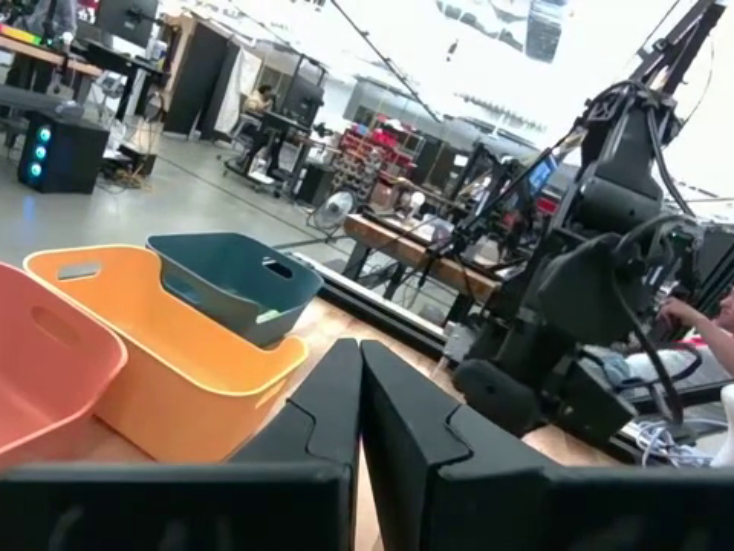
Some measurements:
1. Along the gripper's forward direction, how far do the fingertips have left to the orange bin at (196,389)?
About 16.2 centimeters.
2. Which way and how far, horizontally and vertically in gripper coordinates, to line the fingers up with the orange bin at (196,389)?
It's 8.5 centimeters left and 10.9 centimeters down in the gripper's frame.
